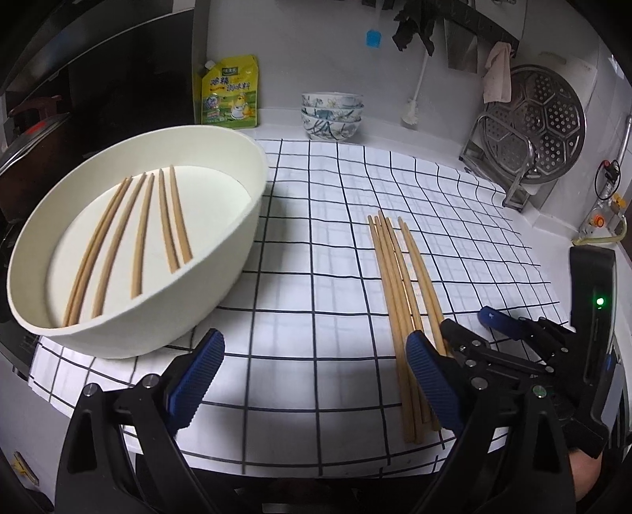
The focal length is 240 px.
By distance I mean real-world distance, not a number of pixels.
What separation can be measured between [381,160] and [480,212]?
20.6 centimetres

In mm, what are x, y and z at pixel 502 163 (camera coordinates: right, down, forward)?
(431, -234, 399)

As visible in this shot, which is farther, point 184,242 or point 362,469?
point 184,242

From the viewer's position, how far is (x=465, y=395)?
6.1cm

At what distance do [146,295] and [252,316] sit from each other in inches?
3.86

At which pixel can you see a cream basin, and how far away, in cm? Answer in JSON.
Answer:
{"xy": [221, 253], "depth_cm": 13.0}

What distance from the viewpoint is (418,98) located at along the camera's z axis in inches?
17.23

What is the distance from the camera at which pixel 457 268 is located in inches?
10.00

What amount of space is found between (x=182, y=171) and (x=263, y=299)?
21.8 cm

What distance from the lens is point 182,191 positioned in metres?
0.243

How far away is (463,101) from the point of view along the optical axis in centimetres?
42.3

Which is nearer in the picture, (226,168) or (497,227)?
(226,168)

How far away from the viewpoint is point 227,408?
0.436ft

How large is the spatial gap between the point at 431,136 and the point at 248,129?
1.478 feet

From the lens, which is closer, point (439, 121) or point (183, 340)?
point (183, 340)

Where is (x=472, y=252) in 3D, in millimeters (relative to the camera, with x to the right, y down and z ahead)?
(212, -17, 279)

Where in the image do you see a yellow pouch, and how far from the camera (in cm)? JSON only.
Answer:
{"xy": [229, 92], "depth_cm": 40.1}

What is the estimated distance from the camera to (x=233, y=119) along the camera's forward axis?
43.4cm

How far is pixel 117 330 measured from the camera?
0.304 feet

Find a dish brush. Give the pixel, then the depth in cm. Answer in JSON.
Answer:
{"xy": [413, 115], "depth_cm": 46.1}

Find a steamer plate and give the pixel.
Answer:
(533, 122)
